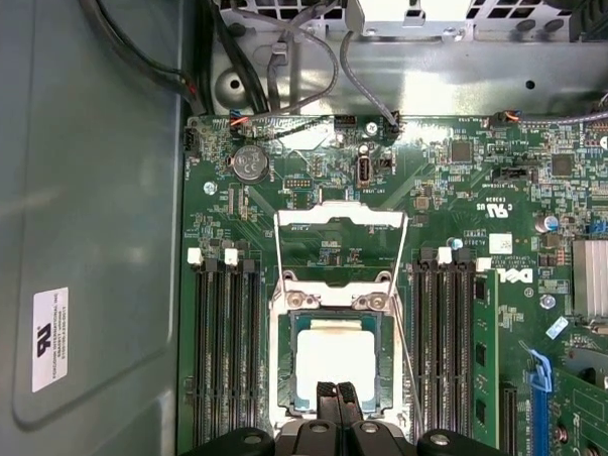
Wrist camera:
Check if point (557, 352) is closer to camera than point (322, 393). no
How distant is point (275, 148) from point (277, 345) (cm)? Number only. 11.4
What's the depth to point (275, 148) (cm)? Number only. 23.6
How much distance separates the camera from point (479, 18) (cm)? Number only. 24.1
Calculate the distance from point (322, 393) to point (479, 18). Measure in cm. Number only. 23.4
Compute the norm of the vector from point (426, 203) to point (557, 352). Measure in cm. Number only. 11.2
